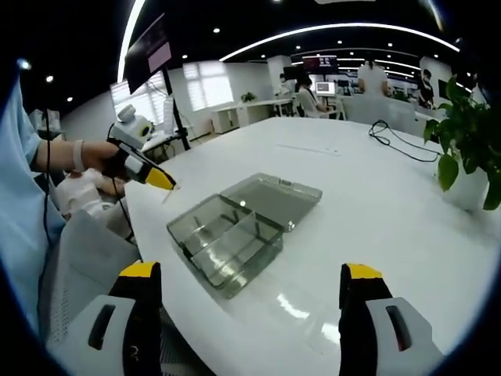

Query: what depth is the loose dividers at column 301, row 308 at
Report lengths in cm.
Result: 15.0 centimetres.
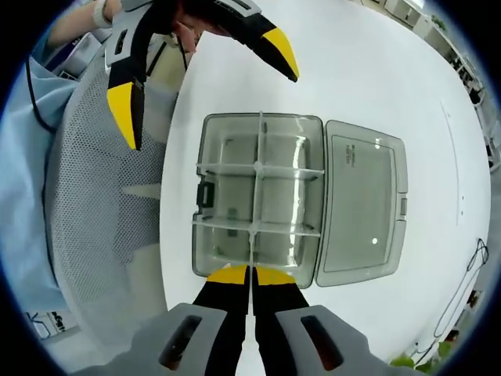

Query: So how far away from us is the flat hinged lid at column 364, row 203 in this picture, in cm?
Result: 14.2 centimetres.
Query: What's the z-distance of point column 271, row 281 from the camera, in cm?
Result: 8.2 centimetres.
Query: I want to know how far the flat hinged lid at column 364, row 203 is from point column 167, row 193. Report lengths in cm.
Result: 23.5 centimetres.
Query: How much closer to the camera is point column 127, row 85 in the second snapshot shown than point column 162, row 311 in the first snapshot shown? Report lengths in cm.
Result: 9.7 centimetres.
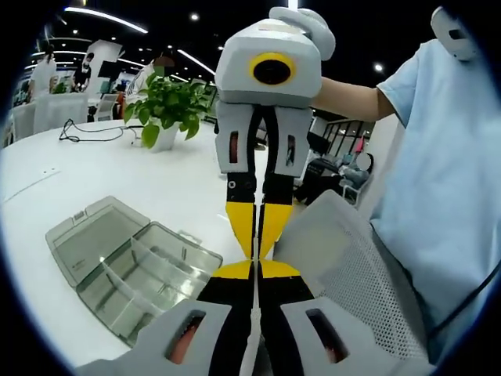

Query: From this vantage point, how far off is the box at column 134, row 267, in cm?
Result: 15.9 centimetres.
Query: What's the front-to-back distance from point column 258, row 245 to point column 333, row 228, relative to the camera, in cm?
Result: 14.2 centimetres.
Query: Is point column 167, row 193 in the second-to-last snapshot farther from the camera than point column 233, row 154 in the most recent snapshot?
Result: Yep.
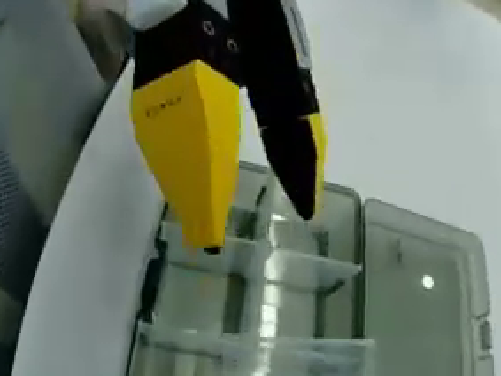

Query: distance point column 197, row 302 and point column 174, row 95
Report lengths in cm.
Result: 16.0 centimetres.
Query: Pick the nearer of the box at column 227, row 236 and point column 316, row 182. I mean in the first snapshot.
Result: The box at column 227, row 236.
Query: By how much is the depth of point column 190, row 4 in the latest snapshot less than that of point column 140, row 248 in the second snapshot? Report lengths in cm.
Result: 13.7 centimetres.
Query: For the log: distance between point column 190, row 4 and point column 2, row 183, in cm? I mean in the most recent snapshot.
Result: 21.5 centimetres.
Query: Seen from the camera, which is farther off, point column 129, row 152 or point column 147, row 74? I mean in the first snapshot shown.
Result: Point column 147, row 74.
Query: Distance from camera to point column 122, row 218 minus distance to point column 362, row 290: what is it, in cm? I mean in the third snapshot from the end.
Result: 4.6 centimetres.
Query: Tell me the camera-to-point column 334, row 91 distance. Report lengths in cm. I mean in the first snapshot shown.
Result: 202.9 centimetres.
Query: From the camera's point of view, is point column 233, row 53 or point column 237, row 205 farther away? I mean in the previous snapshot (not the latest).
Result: Point column 237, row 205.
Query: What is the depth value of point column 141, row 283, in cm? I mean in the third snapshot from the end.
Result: 20.3 centimetres.
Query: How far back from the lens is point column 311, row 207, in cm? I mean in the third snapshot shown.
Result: 34.2 centimetres.
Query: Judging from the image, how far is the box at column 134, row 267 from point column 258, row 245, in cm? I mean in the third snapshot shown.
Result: 18.1 centimetres.
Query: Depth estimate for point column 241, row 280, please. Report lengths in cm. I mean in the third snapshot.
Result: 7.9 centimetres.
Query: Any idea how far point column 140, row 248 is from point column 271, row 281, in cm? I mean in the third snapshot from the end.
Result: 25.4 centimetres.
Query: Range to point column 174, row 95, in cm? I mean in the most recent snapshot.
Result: 8.9 centimetres.
